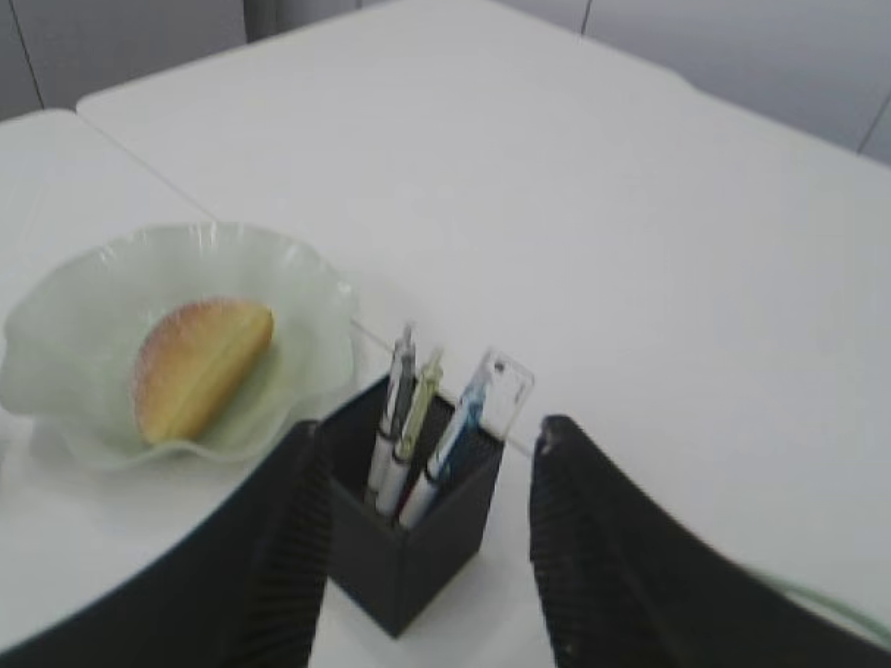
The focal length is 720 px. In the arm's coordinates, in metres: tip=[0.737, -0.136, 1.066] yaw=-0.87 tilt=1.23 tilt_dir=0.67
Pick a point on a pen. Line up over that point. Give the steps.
Pen: pixel (404, 353)
Spot straight below the gripper: below the image
Gap right in the image ≈ 0.011 m
Gap up in the image ≈ 0.168 m
Image right, in the arm's axes = (cos(yaw), sin(yaw)) = (cos(-0.87), sin(-0.87)) = (0.645, -0.764)
Image up, in the arm's axes = (-sin(yaw), cos(yaw)) = (0.764, 0.645)
Move = gap right * image right + gap up * image up = 0.011 * (0.645, -0.764) + 0.168 * (0.764, 0.645) = (0.135, 0.100) m
New position = tip + move = (0.737, -0.136) + (0.135, 0.100) = (0.872, -0.036) m
Length of the move = sqrt(0.135^2 + 0.100^2) = 0.168 m
Lined up to begin with (within 0.02 m)? 0.168 >= 0.02, so no
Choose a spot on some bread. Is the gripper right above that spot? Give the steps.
Bread: pixel (204, 345)
Spot straight below the gripper: below the image
Gap right in the image ≈ -0.106 m
Gap up in the image ≈ 0.227 m
Image right, in the arm's axes = (cos(yaw), sin(yaw)) = (cos(-0.87), sin(-0.87)) = (0.645, -0.764)
Image up, in the arm's axes = (-sin(yaw), cos(yaw)) = (0.764, 0.645)
Move = gap right * image right + gap up * image up = -0.106 * (0.645, -0.764) + 0.227 * (0.764, 0.645) = (0.105, 0.227) m
New position = tip + move = (0.737, -0.136) + (0.105, 0.227) = (0.842, 0.091) m
Length of the move = sqrt(0.105^2 + 0.227^2) = 0.250 m
Lined up (within 0.02 m)? 0.250 >= 0.02, so no
